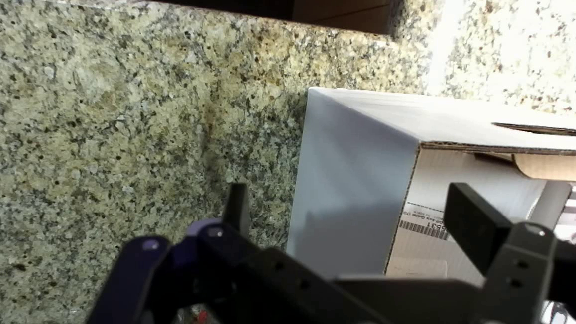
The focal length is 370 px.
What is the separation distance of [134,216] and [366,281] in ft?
1.363

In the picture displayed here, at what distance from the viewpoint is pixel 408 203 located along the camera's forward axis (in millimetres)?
323

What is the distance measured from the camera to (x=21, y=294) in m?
0.448

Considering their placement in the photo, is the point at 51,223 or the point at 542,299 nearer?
the point at 542,299

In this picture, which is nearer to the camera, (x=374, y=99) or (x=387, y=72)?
(x=374, y=99)

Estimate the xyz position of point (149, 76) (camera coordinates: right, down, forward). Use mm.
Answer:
(-157, -97, 411)

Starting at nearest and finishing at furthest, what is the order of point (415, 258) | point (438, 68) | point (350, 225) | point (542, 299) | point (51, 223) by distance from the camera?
1. point (542, 299)
2. point (350, 225)
3. point (415, 258)
4. point (51, 223)
5. point (438, 68)

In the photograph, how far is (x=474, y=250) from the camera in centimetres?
14.0

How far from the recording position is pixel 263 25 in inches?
16.77

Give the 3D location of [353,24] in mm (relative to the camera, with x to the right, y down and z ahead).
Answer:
(92, -193, 516)

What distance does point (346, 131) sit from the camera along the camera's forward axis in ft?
1.108

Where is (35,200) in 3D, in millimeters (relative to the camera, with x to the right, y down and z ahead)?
(-295, 45, 421)

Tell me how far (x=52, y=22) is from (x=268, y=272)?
412 millimetres

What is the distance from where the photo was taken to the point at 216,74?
16.82 inches

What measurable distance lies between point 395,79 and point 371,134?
234 millimetres

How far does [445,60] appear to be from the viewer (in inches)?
19.80

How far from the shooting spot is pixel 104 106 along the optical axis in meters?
0.410

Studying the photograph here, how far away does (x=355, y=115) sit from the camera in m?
0.321

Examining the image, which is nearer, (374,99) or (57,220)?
(374,99)

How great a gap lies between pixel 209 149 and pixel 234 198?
12.57 inches

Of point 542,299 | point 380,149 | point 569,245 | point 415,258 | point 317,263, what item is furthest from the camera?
point 317,263

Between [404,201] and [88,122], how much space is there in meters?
0.355

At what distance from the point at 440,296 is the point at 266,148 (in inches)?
15.13
